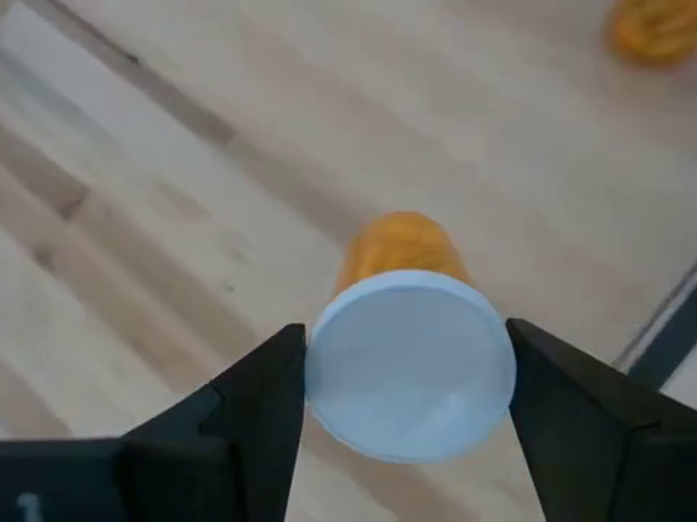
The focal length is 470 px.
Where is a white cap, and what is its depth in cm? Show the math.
Location: (409, 364)
Edge pixels: (304, 367), (515, 367)
Span in pixels = 515 - 304 = 211 px
Actual span ≈ 4.2 cm
Depth = focal length · actual span / span in pixels = 470 · 4.2 / 211 = 9.4 cm
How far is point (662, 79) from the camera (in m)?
0.310
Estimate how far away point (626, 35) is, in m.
0.314
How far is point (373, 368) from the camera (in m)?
0.094
